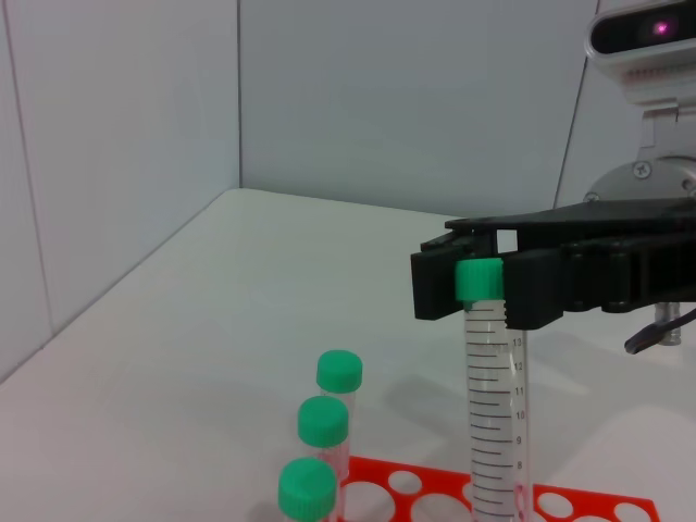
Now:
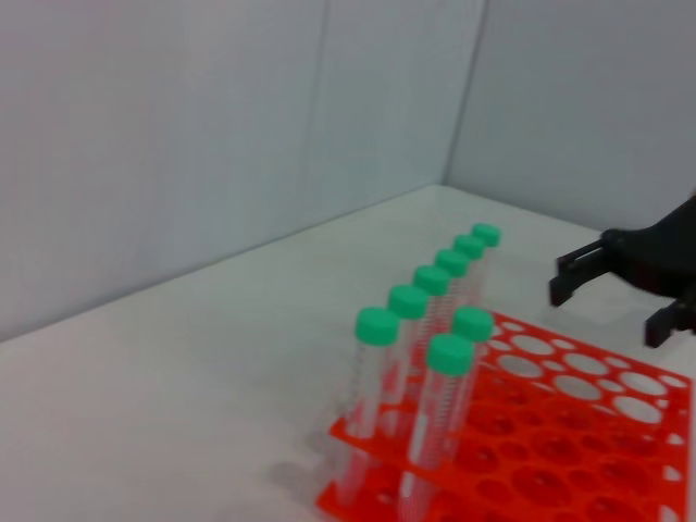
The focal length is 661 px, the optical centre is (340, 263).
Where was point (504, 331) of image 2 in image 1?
[392, 499]
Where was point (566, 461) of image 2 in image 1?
out of view
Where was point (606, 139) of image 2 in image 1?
[418, 108]
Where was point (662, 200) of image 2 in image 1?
[489, 167]
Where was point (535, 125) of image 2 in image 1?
[335, 101]
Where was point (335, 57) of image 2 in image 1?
[43, 80]
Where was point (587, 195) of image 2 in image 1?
[409, 173]
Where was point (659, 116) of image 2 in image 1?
[471, 74]
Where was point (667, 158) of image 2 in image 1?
[487, 120]
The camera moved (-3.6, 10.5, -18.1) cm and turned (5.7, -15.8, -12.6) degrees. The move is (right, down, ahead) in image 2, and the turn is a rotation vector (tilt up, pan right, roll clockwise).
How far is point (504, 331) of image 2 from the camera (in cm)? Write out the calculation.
In image 1: (392, 499)
Lens distortion: small
Without the rotation = (392, 499) rotated by (-5.7, 15.8, 12.6) degrees = (522, 618)
Shift in y = 618 - 331 = 287 px
Pixels from centre = 618 - 263 = 355 px
Depth = (focal length × move down - pixels from centre × move ahead) / shift = (661 × 10.5 - 355 × (-18.1)) / 287 = (6940.5 - (-6425.5)) / 287 = 13366 / 287 = 46.6 cm
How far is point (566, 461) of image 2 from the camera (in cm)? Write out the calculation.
In image 1: out of view, so can't triangulate
Depth ≈ 34.6 cm
